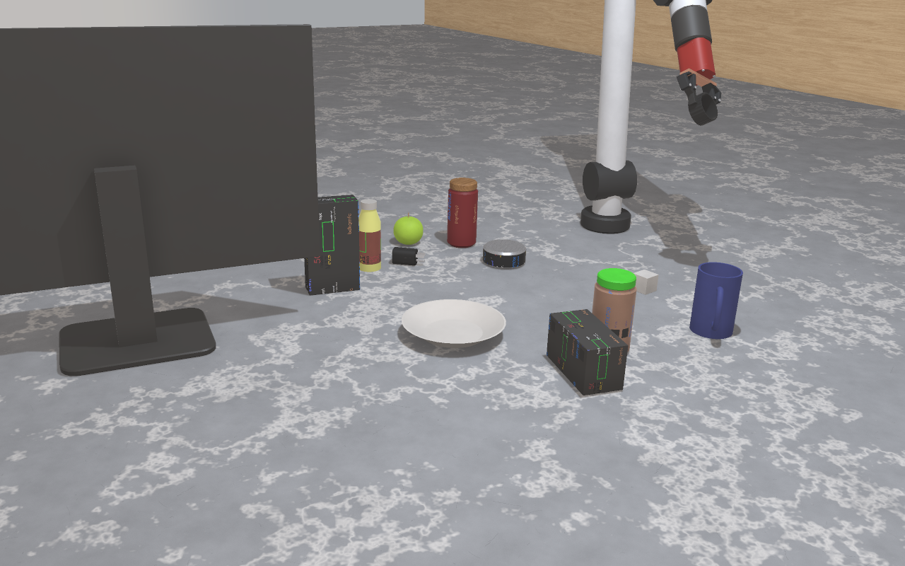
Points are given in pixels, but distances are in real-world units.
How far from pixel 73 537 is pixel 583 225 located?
1.27 metres

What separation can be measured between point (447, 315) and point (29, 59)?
0.72 meters

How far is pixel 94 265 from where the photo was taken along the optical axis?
48.32 inches

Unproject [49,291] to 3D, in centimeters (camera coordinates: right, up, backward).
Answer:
(-71.0, -1.4, -147.3)

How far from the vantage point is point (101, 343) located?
4.166ft

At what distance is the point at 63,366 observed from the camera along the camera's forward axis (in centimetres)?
120.1

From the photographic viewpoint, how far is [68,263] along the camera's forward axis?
1.21 metres

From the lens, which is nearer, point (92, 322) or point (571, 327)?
point (571, 327)

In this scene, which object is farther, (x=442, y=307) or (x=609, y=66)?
(x=609, y=66)

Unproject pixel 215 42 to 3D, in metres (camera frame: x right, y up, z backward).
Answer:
(-0.336, 0.341, -1.184)

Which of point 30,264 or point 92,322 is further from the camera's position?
point 92,322

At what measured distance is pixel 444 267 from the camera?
1627 mm

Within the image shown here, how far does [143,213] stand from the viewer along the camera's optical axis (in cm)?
122.9

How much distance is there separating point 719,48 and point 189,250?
3454 mm

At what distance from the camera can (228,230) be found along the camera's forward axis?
4.233 feet

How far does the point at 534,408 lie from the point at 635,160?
1.50 metres

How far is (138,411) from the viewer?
1.11 meters

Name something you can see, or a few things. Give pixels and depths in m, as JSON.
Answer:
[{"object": "box", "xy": [335, 247], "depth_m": 1.467}]
